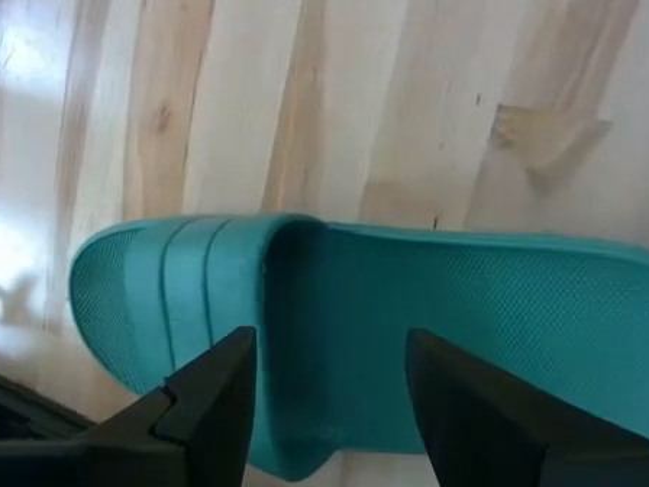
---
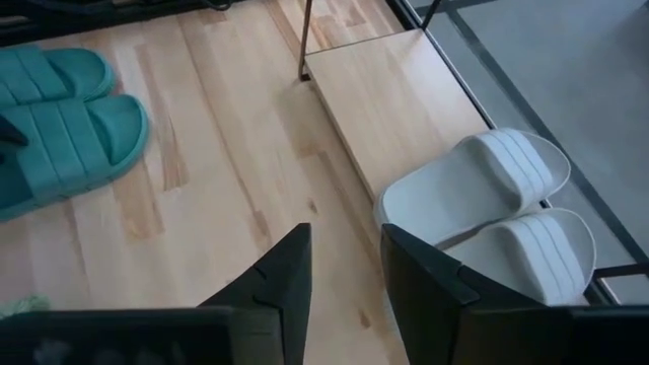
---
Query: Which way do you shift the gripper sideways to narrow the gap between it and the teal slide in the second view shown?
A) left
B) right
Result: A)
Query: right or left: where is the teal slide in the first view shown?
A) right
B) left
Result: A)
